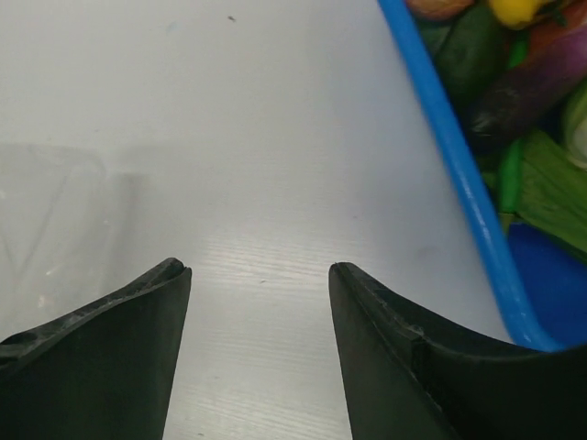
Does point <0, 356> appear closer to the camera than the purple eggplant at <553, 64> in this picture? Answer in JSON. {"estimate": true}
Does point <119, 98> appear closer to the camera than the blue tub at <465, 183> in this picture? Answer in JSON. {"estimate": false}
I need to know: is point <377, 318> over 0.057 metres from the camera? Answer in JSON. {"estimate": true}
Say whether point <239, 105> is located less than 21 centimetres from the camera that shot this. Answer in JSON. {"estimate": false}
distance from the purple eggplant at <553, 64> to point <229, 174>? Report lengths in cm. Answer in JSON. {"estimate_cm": 30.4}
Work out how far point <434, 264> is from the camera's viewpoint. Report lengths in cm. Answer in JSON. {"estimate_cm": 38.6}
